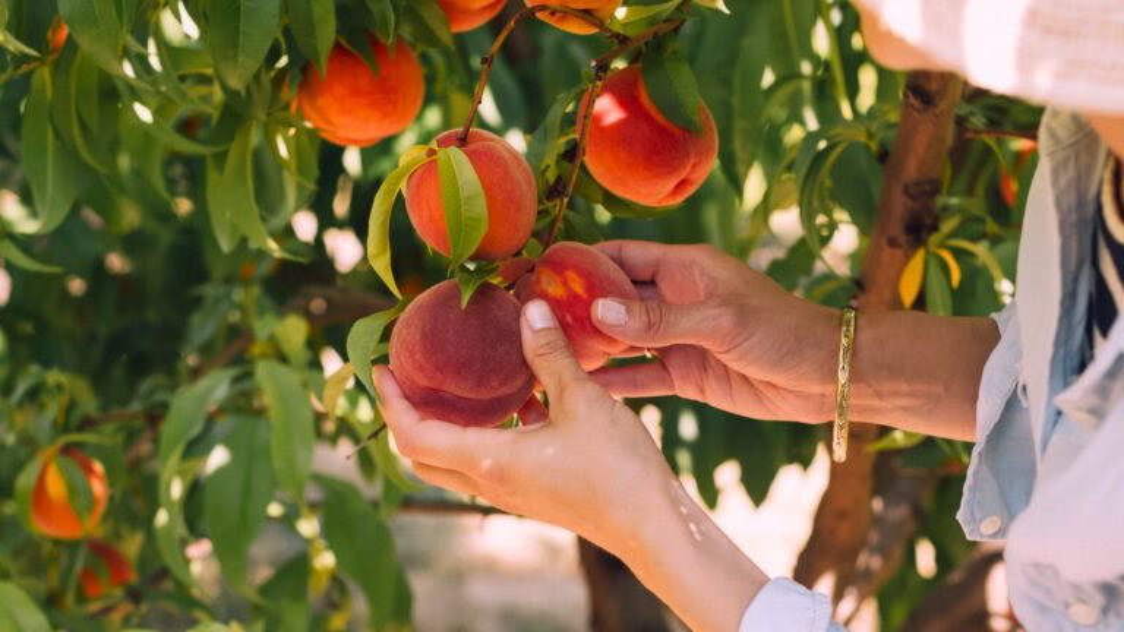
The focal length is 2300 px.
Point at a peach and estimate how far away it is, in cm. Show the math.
Pixel: (461, 356)
Edge pixels: (419, 296), (508, 417)
Size in pixels = √((508 - 419)² + (417 - 296)²) = 150 px
Actual size ≈ 6.3 cm
Distance = focal length · actual size / size in pixels = 2300 · 6.3 / 150 = 96.6 cm
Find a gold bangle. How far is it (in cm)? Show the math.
Pixel: (843, 386)
Edge pixels: (837, 461), (849, 307)
Size in pixels = √((849 - 837)² + (461 - 307)²) = 154 px
Actual size ≈ 7.1 cm
Distance = focal length · actual size / size in pixels = 2300 · 7.1 / 154 = 106.0 cm
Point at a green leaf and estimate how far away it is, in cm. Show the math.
Pixel: (237, 495)
Edge pixels: (229, 581), (246, 417)
Size in pixels = √((246 - 229)² + (581 - 417)²) = 165 px
Actual size ≈ 8.7 cm
Distance = focal length · actual size / size in pixels = 2300 · 8.7 / 165 = 121.3 cm
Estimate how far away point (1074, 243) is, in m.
0.868
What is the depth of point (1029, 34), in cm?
76.6
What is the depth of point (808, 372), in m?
1.066
